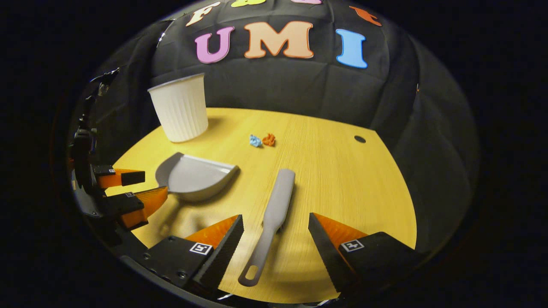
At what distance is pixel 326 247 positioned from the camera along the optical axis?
8.1 cm

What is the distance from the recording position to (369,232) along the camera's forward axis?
0.21m

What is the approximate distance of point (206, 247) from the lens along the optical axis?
65 millimetres

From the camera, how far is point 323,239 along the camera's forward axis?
9.1 centimetres

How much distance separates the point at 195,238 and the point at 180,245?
1.00 inches

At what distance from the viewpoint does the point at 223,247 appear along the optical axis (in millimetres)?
78

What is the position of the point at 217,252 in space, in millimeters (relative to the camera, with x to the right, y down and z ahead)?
(-39, 74, 67)

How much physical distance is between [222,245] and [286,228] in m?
0.19

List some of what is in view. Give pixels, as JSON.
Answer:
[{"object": "broom", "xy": [274, 218]}, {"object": "desk", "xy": [351, 188]}]

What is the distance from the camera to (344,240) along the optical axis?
0.08 m

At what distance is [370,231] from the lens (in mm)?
215

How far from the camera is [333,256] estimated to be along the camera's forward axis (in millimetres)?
64

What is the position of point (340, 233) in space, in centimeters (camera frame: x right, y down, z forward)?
(5.6, 7.4, 9.2)

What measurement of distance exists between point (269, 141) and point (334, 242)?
40.6 centimetres
